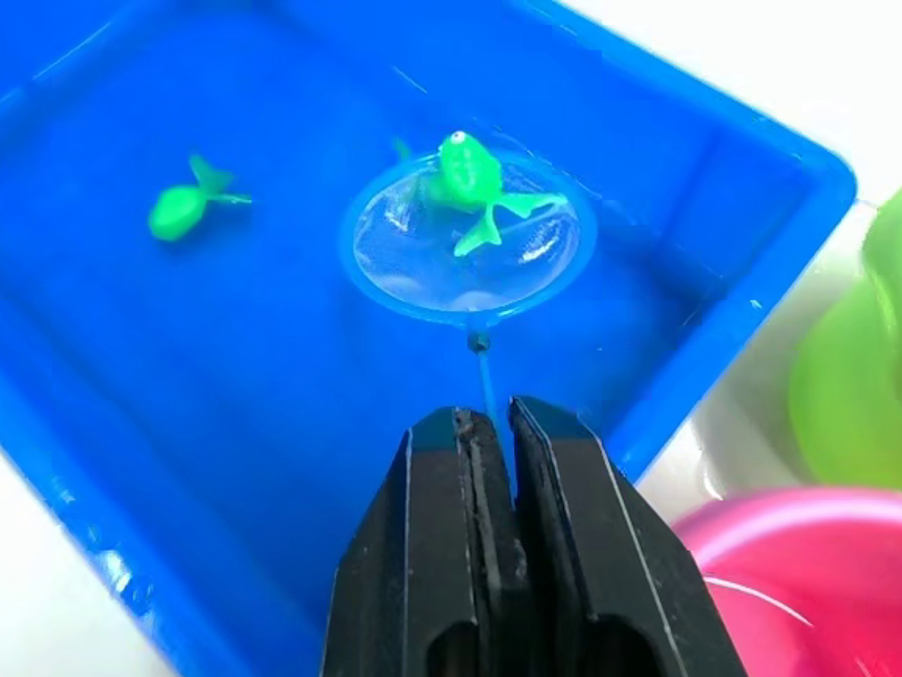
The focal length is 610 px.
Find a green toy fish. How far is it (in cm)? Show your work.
Position in the image: (182, 204)
Edge pixels: (148, 216), (229, 175)
Size in the image = √((229 − 148)² + (216 − 175)²) = 91 px
Actual size ≈ 3.3 cm
Distance = focal length × actual size ÷ size in the image = 610 × 3.3 ÷ 91 = 22.1 cm
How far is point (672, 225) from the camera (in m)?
0.200
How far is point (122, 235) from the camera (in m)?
0.227
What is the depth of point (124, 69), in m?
0.251
